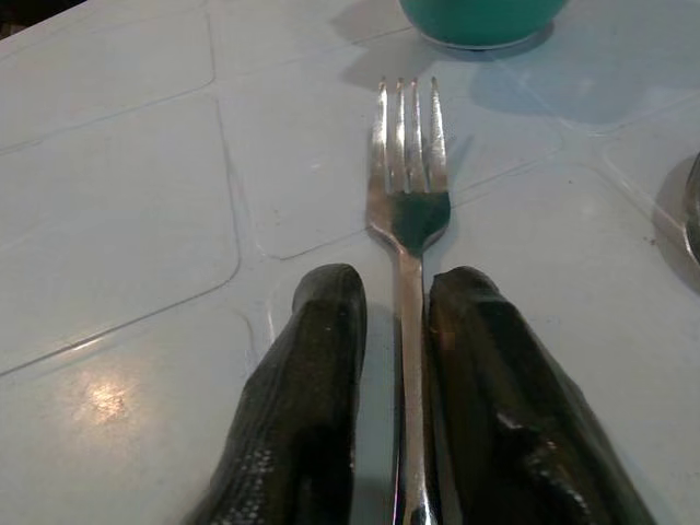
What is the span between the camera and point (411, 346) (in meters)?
0.10

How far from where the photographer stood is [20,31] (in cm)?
24.6

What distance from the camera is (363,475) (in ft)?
0.27

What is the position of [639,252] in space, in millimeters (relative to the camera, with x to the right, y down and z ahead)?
(72, -1, 111)

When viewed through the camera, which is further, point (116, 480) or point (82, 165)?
point (82, 165)

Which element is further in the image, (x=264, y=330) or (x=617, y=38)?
(x=617, y=38)

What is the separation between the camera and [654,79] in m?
0.16

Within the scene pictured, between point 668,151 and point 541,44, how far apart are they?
0.08m

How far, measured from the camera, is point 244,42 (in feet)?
0.69

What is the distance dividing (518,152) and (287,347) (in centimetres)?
10.2

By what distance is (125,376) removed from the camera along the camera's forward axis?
0.10 m

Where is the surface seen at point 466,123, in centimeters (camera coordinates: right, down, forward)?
(3.9, -4.5, 15.1)

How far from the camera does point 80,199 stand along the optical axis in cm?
14.5

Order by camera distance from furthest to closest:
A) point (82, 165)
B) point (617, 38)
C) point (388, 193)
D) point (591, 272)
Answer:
point (617, 38) > point (82, 165) > point (388, 193) > point (591, 272)

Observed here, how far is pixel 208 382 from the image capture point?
0.325 feet

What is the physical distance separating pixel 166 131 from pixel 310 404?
5.48 inches

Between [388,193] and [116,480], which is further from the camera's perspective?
[388,193]

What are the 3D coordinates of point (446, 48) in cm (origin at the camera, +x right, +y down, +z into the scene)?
(4.0, -8.7, 18.8)

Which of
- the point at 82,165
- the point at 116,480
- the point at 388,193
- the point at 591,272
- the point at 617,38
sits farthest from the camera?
the point at 617,38

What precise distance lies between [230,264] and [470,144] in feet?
0.27

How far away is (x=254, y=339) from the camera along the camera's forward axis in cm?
10.4

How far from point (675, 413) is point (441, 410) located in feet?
0.14

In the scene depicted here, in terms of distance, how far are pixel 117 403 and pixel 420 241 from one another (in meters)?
0.08
